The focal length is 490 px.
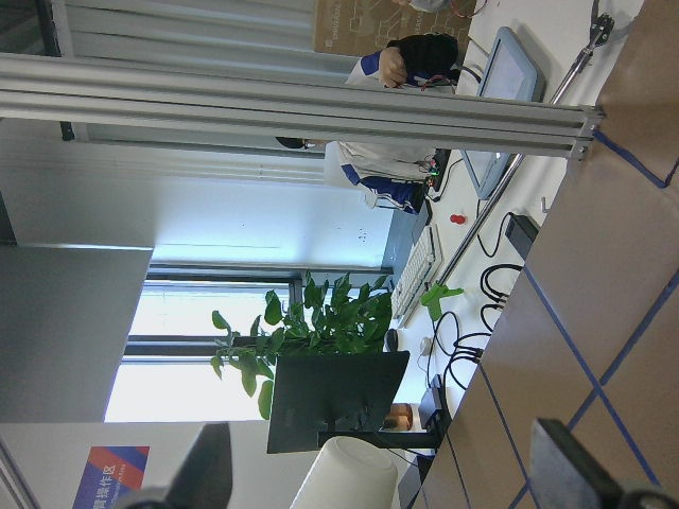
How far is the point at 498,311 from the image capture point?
984 millimetres

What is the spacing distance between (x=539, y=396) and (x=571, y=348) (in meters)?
0.112

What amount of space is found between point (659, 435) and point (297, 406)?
34.25 inches

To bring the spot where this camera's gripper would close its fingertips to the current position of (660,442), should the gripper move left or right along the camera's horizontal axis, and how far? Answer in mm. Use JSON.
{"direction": "right", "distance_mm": 326}

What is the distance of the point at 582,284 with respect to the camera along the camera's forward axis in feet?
2.140

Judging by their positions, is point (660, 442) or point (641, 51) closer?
point (660, 442)

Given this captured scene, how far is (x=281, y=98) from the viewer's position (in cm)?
55.5

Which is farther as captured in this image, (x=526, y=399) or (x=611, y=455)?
(x=526, y=399)

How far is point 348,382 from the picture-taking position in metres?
1.202

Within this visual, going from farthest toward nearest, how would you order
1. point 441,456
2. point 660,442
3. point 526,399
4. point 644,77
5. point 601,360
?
point 441,456
point 526,399
point 601,360
point 644,77
point 660,442

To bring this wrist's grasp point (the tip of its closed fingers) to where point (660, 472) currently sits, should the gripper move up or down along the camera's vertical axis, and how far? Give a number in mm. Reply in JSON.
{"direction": "down", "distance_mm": 173}

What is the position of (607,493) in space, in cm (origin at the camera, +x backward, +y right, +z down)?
(-10.8, 5.9, 5.3)

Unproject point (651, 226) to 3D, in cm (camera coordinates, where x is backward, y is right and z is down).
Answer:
(-54.0, 34.0, -3.1)

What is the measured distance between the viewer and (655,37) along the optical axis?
0.540 metres

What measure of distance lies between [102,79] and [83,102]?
1.26 inches

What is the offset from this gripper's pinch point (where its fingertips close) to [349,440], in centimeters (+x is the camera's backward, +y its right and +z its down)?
(-24.8, -0.5, 9.6)

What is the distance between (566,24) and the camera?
0.832 metres

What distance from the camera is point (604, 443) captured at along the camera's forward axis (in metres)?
0.603

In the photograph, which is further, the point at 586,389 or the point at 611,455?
the point at 586,389

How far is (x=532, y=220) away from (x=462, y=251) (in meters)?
0.177

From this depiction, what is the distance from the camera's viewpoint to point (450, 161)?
1314 millimetres

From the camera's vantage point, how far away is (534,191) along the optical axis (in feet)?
2.966

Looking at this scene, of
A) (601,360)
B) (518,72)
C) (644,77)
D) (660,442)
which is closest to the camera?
(660,442)

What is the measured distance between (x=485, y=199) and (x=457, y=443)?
1.709 feet

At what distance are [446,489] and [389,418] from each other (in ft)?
1.542

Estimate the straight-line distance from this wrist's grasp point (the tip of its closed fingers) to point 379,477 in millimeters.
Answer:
246

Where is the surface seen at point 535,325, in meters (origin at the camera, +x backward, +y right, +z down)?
(-0.760, 0.298, 0.109)
